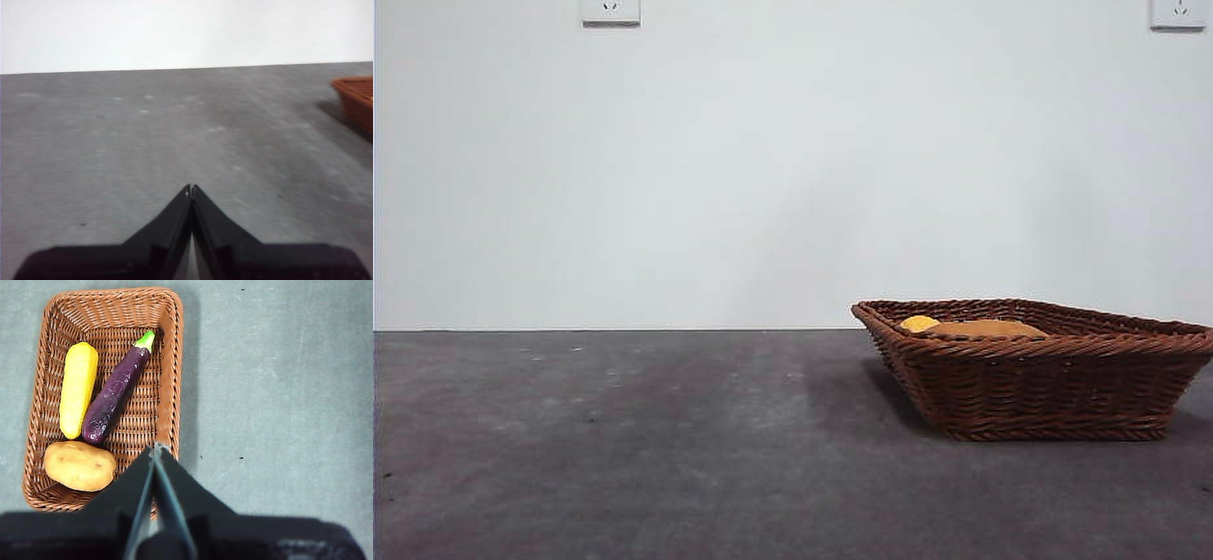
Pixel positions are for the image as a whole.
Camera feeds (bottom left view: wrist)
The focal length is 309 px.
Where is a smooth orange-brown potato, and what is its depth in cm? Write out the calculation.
Pixel: (80, 465)
Opposite edges: (71, 488), (87, 443)
Size in pixels = √((87 − 71)² + (488 − 443)²) = 48 px
Actual size ≈ 5.7 cm
Depth = focal length × actual size ÷ size in pixels = 309 × 5.7 ÷ 48 = 36.7 cm
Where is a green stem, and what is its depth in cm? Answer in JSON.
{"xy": [145, 341], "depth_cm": 41.5}
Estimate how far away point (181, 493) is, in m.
0.09
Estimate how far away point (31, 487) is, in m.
0.39
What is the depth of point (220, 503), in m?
0.09
